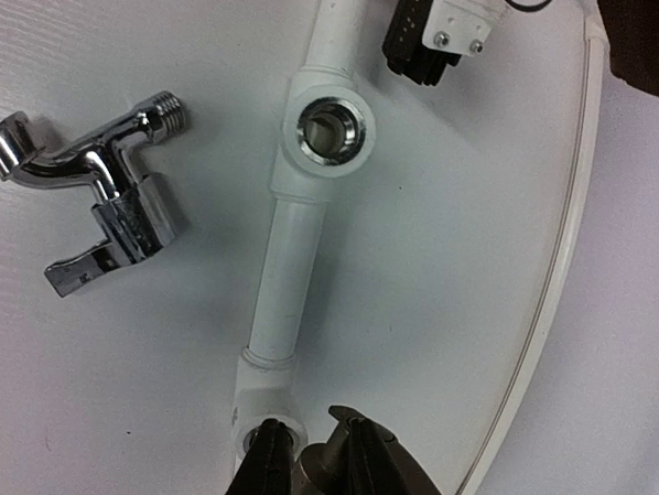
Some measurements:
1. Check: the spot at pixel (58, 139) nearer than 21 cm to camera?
Yes
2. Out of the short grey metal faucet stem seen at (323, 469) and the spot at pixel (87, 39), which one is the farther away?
The spot at pixel (87, 39)
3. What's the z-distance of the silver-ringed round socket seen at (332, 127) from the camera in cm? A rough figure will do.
Roughly 15 cm
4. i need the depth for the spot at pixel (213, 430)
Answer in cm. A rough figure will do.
Roughly 21 cm
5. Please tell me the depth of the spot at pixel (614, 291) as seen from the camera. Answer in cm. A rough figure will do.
Roughly 45 cm
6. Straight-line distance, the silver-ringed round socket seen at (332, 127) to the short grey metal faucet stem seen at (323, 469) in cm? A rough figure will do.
Roughly 12 cm
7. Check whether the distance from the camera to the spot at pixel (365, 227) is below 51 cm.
Yes
